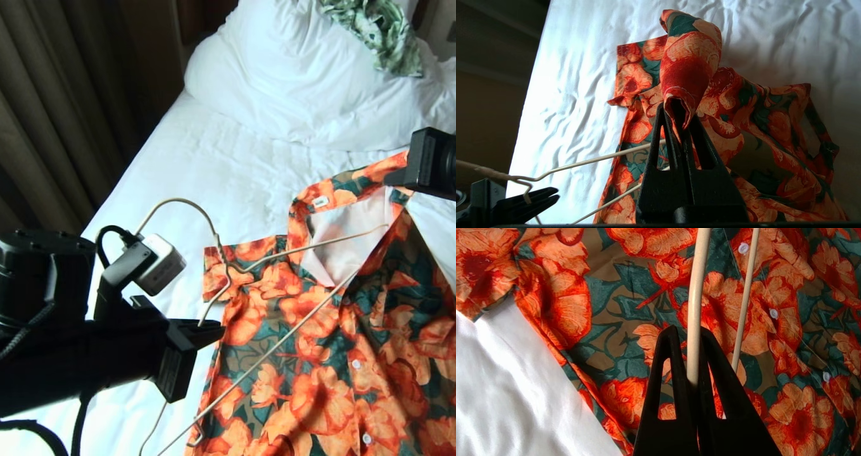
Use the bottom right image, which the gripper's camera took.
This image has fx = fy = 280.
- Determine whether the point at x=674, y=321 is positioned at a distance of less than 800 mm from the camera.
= yes
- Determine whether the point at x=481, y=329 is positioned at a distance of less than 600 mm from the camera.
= yes
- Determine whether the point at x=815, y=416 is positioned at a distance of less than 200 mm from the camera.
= no
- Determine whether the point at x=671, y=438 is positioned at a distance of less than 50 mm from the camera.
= no
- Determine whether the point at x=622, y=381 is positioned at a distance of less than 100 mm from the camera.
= no
